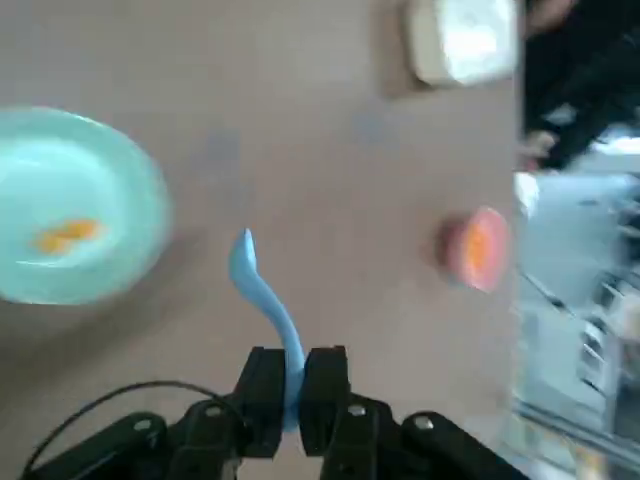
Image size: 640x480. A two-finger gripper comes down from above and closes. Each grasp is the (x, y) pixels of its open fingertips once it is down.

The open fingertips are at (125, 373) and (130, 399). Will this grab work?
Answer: Yes

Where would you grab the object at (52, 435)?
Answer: [[114, 375], [118, 405]]

